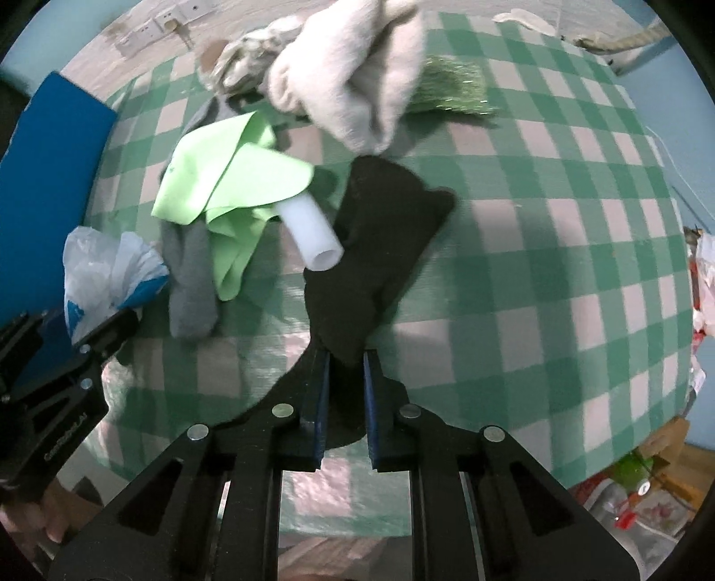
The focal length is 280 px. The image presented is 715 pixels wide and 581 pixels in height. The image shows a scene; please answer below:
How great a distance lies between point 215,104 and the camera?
0.531ft

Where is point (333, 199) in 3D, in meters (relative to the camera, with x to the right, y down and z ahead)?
(-0.008, -0.055, 0.163)

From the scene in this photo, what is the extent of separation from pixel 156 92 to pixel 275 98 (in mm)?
176

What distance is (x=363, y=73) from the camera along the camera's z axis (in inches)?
4.18

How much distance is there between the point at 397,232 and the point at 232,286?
0.099 meters

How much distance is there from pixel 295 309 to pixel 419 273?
0.073 metres

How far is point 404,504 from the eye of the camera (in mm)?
129

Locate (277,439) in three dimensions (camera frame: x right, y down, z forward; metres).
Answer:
(-0.019, 0.042, 0.067)

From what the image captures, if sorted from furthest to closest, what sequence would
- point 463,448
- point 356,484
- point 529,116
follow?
point 529,116
point 356,484
point 463,448

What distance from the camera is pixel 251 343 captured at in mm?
154

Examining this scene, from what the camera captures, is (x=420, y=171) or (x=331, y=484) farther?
(x=420, y=171)

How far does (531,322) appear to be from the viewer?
0.461ft

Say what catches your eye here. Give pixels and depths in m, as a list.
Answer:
- black sock [376,250]: 0.139 m
- white tube [313,237]: 0.136 m

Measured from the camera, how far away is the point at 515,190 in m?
0.152

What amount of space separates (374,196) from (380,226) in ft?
0.060

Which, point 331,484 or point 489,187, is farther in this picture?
point 489,187

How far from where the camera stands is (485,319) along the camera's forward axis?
14.4 cm

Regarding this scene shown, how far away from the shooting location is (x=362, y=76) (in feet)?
0.351
